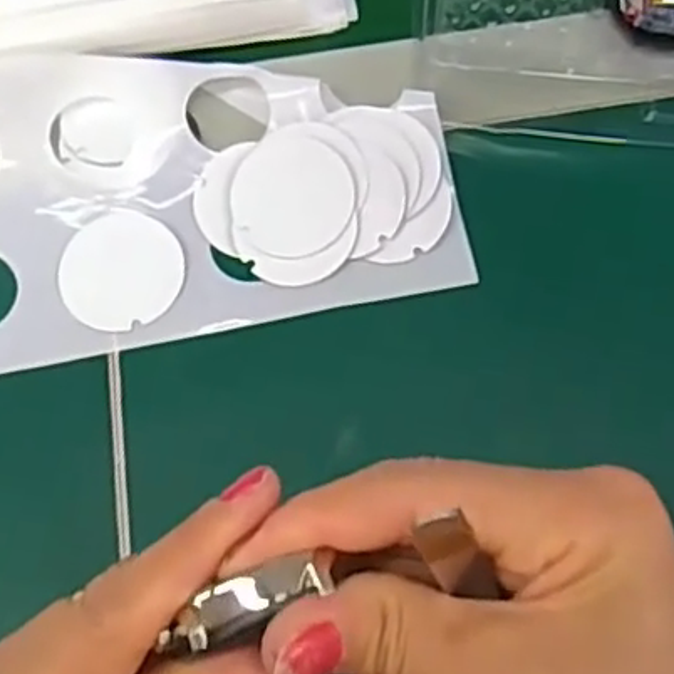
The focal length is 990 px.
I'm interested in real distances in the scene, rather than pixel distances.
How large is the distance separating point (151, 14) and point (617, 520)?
0.235 metres

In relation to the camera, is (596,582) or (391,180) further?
(391,180)

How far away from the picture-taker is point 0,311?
327 mm

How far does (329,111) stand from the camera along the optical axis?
0.335 metres

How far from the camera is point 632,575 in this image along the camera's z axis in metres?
0.186

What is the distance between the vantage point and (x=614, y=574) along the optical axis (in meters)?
0.186

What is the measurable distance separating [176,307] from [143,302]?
0.036ft

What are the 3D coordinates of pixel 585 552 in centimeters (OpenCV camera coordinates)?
(4.7, 4.0, 18.7)

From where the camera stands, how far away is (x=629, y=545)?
18.8 cm

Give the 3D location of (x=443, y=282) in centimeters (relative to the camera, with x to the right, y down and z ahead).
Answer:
(3.5, -1.8, 32.5)

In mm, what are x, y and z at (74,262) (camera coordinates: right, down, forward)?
(-87, -25, 330)

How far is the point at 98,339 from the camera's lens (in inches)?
12.63

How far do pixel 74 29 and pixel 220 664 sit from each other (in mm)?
225

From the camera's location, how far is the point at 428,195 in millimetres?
326

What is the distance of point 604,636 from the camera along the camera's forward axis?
182 millimetres

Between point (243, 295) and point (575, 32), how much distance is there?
15.2cm

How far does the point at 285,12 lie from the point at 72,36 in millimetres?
74

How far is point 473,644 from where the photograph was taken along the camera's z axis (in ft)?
0.600

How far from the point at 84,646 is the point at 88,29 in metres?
0.223
